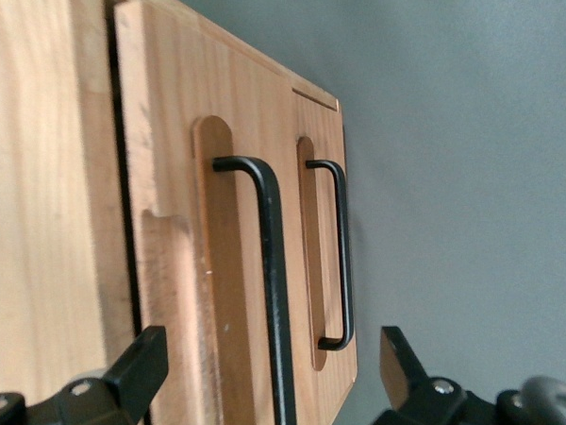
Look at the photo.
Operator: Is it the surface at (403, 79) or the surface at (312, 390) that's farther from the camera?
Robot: surface at (403, 79)
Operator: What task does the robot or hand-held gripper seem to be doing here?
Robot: It seems to be approaching wooden furniture, perhaps to open or close part of it.
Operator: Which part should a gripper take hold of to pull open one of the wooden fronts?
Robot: The bar handle
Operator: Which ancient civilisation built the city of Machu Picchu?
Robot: The Inca
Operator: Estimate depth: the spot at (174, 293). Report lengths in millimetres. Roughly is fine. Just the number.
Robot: 178
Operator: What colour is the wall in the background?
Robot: Grey-blue
